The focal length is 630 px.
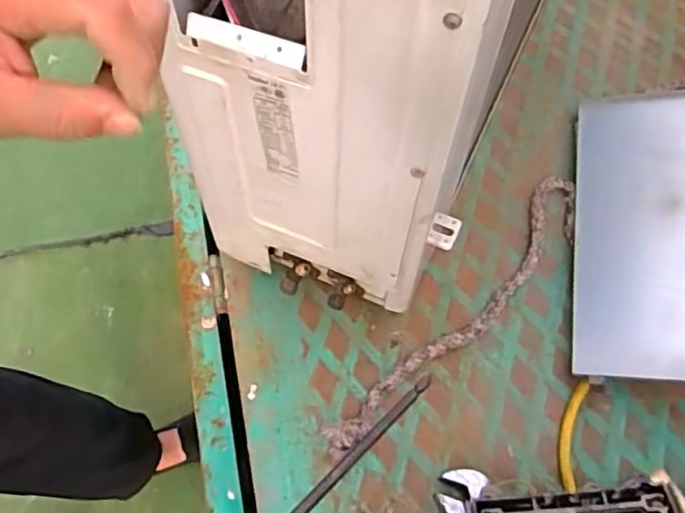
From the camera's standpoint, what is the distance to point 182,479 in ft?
4.068

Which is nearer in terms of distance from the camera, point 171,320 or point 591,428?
point 591,428

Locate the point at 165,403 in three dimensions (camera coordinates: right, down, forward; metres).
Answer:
(-0.360, 0.300, 1.263)

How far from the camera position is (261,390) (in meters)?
0.737

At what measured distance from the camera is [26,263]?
143.3cm

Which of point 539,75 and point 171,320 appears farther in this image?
point 171,320

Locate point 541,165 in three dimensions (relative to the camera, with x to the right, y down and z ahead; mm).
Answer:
(269, -124, 861)

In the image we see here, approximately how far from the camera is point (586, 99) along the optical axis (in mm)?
923

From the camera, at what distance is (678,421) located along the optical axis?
0.719 metres

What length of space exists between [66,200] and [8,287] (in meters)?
0.297

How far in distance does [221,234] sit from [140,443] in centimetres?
52.5

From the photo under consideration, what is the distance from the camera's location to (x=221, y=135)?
1.753ft

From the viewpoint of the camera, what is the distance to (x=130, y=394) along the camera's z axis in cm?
127.5

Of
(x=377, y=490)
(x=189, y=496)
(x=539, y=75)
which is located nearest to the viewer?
(x=377, y=490)

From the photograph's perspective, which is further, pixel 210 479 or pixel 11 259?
pixel 11 259

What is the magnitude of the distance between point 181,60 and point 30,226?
1.285 metres

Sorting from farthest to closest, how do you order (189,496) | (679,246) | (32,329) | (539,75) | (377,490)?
1. (32,329)
2. (189,496)
3. (539,75)
4. (679,246)
5. (377,490)

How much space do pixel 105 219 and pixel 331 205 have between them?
116.0 cm

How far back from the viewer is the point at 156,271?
1390 millimetres

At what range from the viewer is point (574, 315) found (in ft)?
2.506

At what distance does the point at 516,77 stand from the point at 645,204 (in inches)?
10.83

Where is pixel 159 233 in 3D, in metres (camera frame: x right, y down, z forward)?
(-0.432, -0.055, 1.466)

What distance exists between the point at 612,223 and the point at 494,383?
0.258 m
